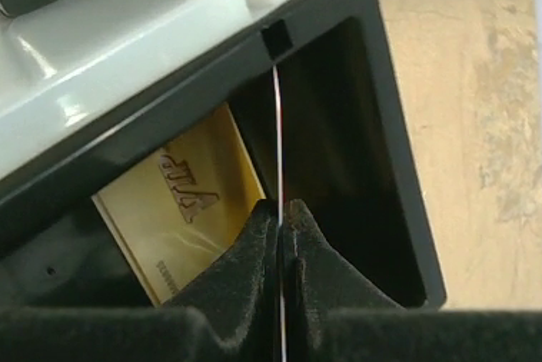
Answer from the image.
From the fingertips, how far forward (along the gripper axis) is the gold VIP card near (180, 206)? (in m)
0.025 metres.
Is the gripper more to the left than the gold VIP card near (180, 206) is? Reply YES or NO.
NO
